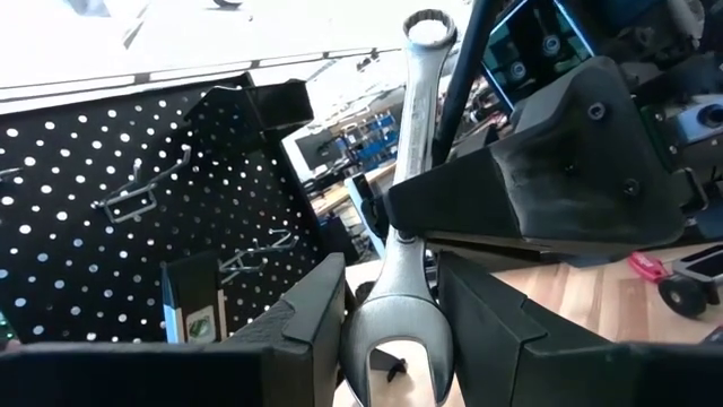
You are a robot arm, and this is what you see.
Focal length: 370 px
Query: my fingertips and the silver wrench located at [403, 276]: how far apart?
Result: About 0.4 inches.
